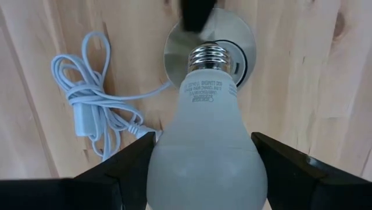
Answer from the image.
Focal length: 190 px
Relative to my fingertips, how far to the side is the socket @ x=238, y=63 (millimeters)? Tell me briefly. -> Looks like 45 millimeters to the right.
How far should I advance the hand so its fingertips are level with the socket @ x=238, y=63 (millimeters)? Tell me briefly. -> Roughly 114 millimeters ahead of the tips.
How big a vertical shift, in the tool frame, aims the gripper at the socket @ x=238, y=63 (millimeters)? Tell me briefly. -> Estimate: 27 millimeters up.
